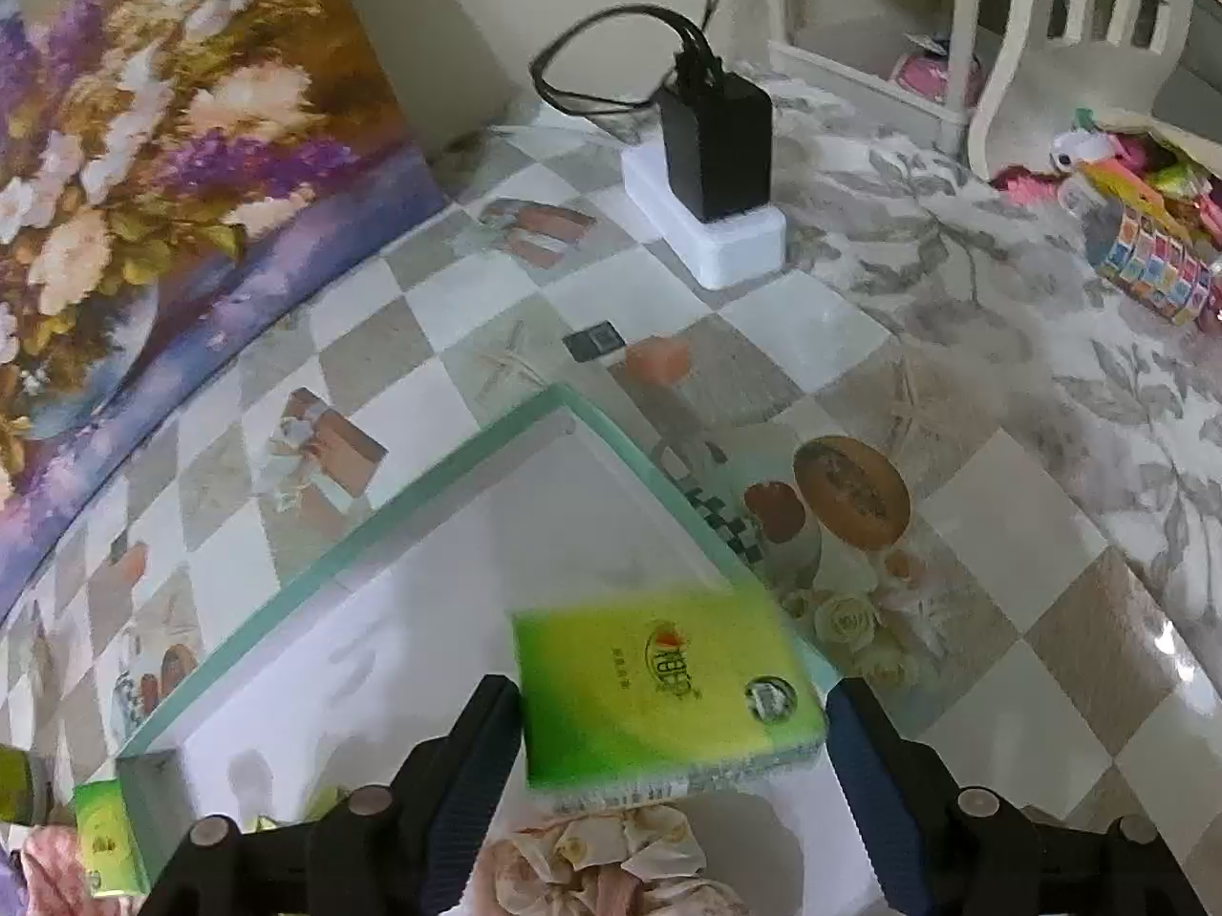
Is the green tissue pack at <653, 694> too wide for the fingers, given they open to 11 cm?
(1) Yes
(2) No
2
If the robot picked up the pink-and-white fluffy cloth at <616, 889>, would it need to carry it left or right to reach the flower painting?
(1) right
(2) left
2
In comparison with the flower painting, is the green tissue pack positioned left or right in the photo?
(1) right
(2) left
1
